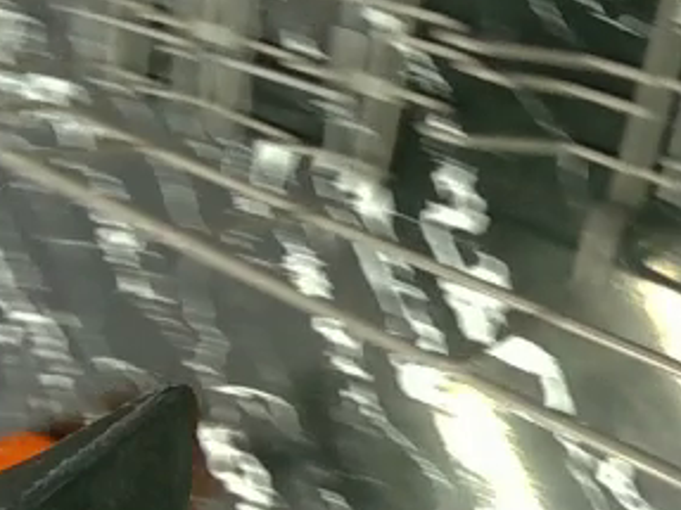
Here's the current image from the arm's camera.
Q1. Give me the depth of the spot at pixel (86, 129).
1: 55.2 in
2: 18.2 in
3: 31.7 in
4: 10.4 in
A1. 2

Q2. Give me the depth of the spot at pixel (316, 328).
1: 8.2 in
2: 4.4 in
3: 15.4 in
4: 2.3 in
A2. 3

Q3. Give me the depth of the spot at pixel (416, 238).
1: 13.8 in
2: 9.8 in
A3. 1

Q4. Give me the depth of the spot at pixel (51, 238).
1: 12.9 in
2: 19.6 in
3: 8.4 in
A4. 2

